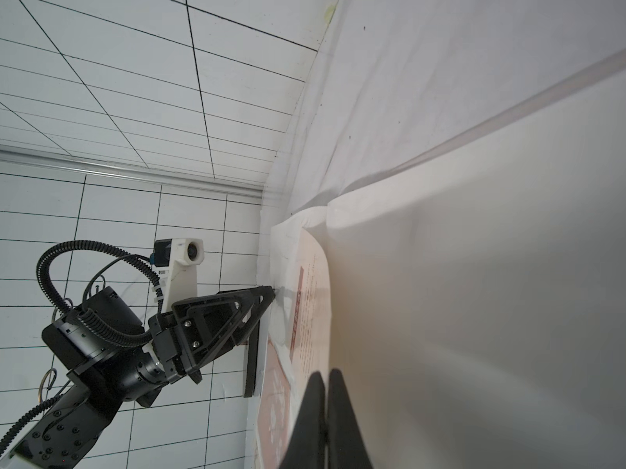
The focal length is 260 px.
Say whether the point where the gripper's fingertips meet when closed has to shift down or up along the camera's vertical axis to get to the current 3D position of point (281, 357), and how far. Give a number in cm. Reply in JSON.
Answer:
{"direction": "down", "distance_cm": 5.4}

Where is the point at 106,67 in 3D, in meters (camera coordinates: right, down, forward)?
(-0.276, -0.209, 0.367)

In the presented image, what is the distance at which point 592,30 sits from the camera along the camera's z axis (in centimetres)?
5.1

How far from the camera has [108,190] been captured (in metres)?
0.710

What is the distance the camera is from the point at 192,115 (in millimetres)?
460

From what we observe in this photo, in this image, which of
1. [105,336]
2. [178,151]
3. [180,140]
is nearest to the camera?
[105,336]

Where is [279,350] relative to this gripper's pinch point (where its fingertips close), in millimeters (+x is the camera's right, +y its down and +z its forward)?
(-36, 52, 158)

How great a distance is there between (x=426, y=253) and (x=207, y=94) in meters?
0.416

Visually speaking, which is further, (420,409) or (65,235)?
(65,235)

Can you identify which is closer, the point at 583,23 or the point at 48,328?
the point at 583,23

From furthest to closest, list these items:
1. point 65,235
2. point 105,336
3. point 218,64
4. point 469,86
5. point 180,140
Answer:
point 65,235, point 180,140, point 218,64, point 105,336, point 469,86

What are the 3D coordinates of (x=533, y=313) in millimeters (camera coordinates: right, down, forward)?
(51, 17, 58)

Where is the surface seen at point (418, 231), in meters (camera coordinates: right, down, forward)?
(0.040, -0.001, 0.098)

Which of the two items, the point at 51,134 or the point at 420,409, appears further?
the point at 51,134

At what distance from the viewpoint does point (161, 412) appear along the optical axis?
66.6 cm

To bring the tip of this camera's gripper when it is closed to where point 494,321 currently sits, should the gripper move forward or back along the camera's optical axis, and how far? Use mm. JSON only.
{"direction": "back", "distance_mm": 29}

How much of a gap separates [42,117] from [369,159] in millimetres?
658

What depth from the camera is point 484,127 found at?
74 mm

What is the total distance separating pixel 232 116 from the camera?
0.452 m

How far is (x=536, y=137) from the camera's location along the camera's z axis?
60mm

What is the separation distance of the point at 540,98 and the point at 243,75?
14.51 inches

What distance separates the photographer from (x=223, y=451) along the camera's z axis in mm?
685

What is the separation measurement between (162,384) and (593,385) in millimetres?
385

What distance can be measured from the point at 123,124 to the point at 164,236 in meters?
0.298

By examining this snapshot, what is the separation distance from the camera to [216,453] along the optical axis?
0.681 m

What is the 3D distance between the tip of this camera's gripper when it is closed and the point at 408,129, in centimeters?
10.1

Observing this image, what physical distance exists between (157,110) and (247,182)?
1.066 feet
